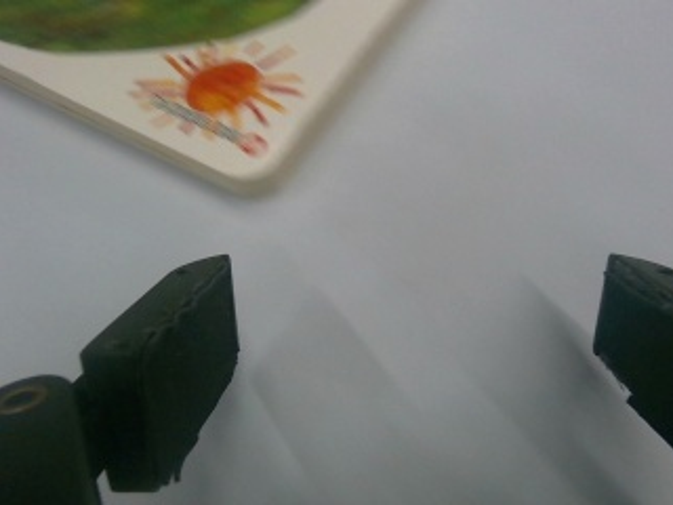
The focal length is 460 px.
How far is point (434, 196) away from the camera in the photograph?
0.416 ft

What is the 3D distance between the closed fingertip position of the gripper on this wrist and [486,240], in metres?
0.025

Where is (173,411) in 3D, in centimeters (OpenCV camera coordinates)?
(-2.4, 2.4, 7.1)

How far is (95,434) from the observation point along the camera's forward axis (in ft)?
0.214

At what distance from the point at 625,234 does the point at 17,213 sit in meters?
0.169

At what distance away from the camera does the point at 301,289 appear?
11.8 cm

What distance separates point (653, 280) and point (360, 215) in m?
0.073

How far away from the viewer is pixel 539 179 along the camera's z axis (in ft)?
0.412

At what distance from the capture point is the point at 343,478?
9.6 centimetres

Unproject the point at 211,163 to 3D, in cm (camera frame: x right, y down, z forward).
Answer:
(-3.4, -2.4, 12.8)

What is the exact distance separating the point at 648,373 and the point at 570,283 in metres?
0.041

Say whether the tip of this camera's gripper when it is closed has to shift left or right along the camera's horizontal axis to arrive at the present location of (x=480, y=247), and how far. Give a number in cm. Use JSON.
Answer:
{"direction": "right", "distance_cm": 2.0}

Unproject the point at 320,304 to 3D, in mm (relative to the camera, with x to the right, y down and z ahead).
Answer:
(-4, 13, 116)

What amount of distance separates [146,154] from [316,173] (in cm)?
5.4

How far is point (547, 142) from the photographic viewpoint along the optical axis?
0.131m

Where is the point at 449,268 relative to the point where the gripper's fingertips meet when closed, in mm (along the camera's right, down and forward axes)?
(11, -2, 5)

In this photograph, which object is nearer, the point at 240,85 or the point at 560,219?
the point at 560,219

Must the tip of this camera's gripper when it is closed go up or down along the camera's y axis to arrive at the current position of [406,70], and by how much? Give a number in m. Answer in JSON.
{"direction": "up", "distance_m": 0.067}

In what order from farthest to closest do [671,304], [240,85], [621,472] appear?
[240,85] > [621,472] > [671,304]

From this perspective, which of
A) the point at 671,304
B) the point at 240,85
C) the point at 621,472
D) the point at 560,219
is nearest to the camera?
the point at 671,304

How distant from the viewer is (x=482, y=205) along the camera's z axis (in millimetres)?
124

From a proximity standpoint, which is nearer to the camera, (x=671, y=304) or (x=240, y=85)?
(x=671, y=304)

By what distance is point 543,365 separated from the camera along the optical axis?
103mm

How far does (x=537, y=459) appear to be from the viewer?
94 mm

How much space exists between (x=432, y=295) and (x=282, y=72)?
8.3cm

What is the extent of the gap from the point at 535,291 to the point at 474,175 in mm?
38
